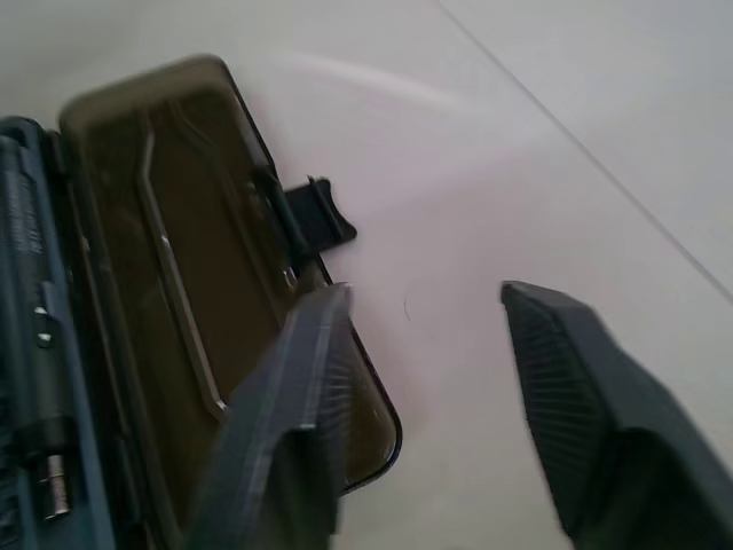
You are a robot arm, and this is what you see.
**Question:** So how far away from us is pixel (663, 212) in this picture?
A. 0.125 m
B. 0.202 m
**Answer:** B

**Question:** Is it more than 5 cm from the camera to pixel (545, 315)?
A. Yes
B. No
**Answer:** A

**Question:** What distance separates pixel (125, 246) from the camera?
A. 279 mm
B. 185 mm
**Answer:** B

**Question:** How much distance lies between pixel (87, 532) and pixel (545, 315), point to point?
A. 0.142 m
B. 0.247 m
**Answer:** A

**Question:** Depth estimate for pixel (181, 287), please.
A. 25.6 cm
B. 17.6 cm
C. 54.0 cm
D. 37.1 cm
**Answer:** B

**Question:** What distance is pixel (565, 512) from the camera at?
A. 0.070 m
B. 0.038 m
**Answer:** A

